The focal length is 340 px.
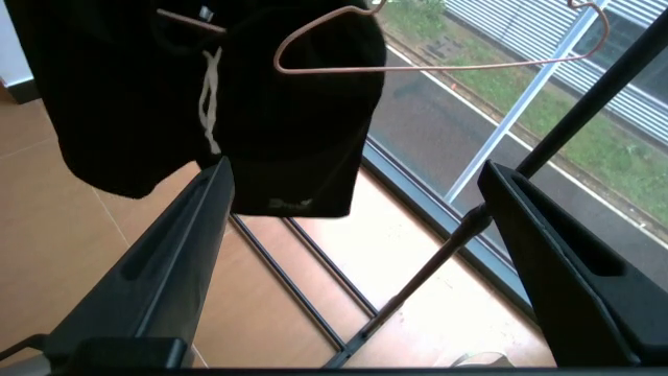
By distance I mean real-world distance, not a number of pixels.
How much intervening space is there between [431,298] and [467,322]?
5.51 inches

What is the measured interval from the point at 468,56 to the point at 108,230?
1.345m

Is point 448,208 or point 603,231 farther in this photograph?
point 448,208

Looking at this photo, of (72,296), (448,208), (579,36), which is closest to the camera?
(579,36)

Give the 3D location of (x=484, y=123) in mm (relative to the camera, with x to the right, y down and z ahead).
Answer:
(506, -214, 1115)

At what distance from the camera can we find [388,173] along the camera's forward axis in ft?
4.750

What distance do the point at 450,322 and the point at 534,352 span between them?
0.290m

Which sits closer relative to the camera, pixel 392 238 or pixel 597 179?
pixel 597 179

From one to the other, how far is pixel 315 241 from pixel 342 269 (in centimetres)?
14.7

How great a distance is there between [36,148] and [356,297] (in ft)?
4.598

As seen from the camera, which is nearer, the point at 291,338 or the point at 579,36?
the point at 579,36

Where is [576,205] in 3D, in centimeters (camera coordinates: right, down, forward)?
(76.6, 5.2, 104.9)

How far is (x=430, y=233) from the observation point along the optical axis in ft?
4.392

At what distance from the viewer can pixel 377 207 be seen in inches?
54.34

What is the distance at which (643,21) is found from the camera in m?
0.695

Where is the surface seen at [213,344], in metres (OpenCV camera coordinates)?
(-0.378, 0.496, 1.072)

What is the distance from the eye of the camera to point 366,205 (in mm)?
1382

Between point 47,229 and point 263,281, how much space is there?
30.24 inches

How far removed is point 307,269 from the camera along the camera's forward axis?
1223 millimetres

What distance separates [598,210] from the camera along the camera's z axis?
101.0cm

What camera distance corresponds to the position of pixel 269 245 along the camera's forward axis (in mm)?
1258

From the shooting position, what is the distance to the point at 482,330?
1.157 metres

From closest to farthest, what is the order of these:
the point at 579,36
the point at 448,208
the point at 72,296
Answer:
1. the point at 579,36
2. the point at 72,296
3. the point at 448,208
